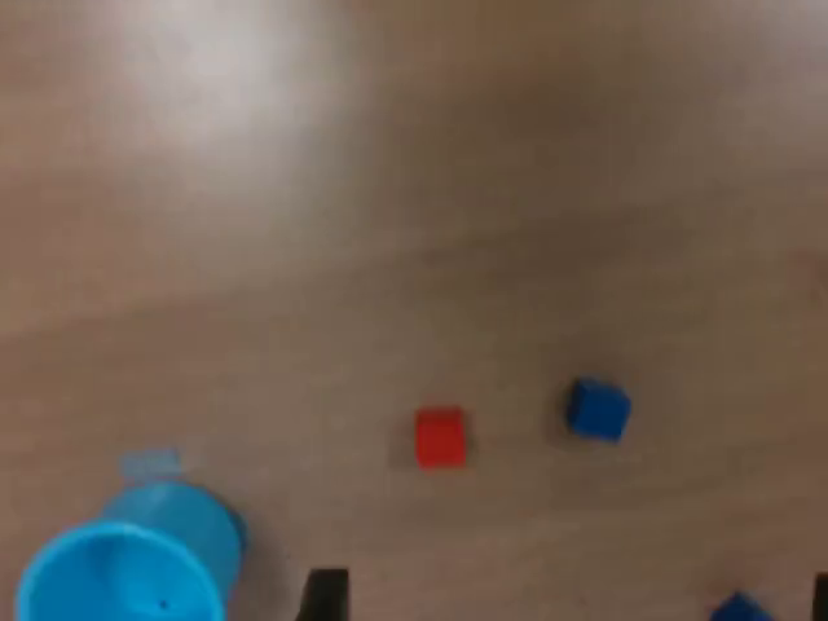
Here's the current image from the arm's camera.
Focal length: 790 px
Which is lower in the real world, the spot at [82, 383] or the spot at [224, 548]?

The spot at [82, 383]

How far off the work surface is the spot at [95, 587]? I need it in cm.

2.2 centimeters

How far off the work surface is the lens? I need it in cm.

42.1 centimeters

